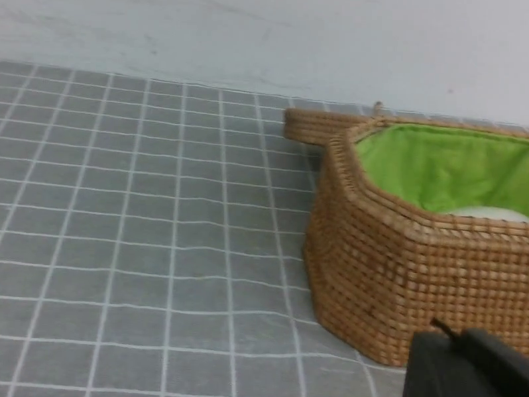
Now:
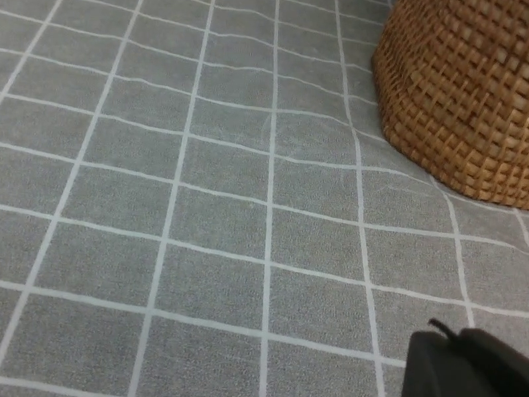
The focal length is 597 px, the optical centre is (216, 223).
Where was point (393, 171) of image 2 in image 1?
[325, 354]
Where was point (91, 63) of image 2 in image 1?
[89, 297]
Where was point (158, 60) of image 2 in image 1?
[139, 283]
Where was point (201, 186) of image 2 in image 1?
[181, 393]
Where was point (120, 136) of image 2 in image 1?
[117, 359]
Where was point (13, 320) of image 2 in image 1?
out of view
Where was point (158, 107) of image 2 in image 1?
[143, 326]
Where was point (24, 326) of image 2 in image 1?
out of view
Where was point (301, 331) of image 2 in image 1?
out of view
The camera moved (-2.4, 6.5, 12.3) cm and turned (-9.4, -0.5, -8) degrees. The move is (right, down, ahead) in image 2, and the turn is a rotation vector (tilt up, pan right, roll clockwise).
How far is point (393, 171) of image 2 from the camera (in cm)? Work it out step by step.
Same point in image 1: (325, 354)
Lens distortion: small
Corrected for the turn = (325, 354) rotated by (9.4, 0.5, 8) degrees = (316, 268)
Shift in y = 268 - 171 = 97 px
Pixels from centre = 268 - 223 = 45 px
Depth = (focal length * move down - pixels from centre * move ahead) / shift = (597 * 6.5 - 45 * 12.3) / 97 = (3880.5 - 553.5) / 97 = 3327 / 97 = 34.3 cm
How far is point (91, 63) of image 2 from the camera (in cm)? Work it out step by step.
Same point in image 1: (89, 297)
Lens distortion: small
Corrected for the turn = (89, 297) rotated by (9.4, 0.5, 8) degrees = (93, 181)
Shift in y = 181 - 63 = 118 px
Pixels from centre = 181 - 223 = -42 px
Depth = (focal length * move down - pixels from centre * move ahead) / shift = (597 * 6.5 - (-42) * 12.3) / 118 = (3880.5 - (-516.6)) / 118 = 4397.1 / 118 = 37.3 cm
